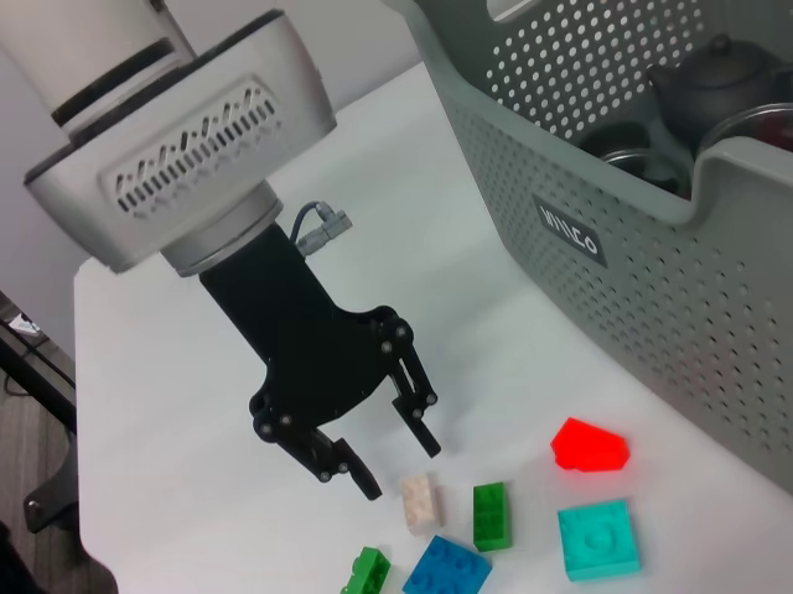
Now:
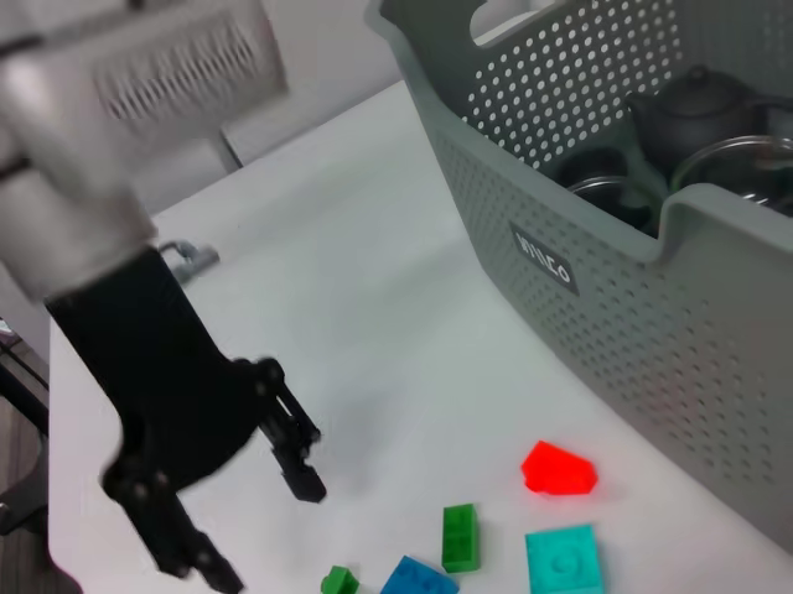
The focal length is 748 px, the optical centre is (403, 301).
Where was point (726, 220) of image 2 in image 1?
[764, 172]
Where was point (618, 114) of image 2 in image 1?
[639, 88]
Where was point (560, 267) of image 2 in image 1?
[587, 239]
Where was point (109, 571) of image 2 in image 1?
[141, 558]
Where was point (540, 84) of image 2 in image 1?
[559, 59]
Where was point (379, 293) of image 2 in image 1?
[401, 277]
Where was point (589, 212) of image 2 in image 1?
[617, 177]
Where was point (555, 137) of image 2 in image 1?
[576, 113]
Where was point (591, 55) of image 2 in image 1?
[610, 28]
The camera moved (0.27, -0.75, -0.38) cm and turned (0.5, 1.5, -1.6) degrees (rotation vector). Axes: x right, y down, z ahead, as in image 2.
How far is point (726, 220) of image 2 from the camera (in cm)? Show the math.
Match in image 1: (764, 172)
Lens distortion: small
Corrected for the turn = (764, 172) rotated by (-0.5, -1.5, 1.6) degrees = (743, 190)
Shift in y = 190 - 220 = -30 px
Pixels from centre = 190 - 301 = -111 px
Depth = (focal length * move down - pixels from centre * move ahead) / shift = (748 * (-0.75) - (-111) * (-0.38)) / (-30) = (-561 - 42.18) / (-30) = -603.18 / (-30) = 20.1 cm
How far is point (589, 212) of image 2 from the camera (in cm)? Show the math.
Match in image 1: (617, 177)
Lens distortion: small
Corrected for the turn = (617, 177) rotated by (-0.5, -1.5, 1.6) degrees = (599, 190)
Shift in y = 190 - 212 = -22 px
Pixels from centre = 190 - 301 = -111 px
Depth = (focal length * move down - pixels from centre * move ahead) / shift = (748 * (-0.75) - (-111) * (-0.38)) / (-22) = (-561 - 42.18) / (-22) = -603.18 / (-22) = 27.4 cm
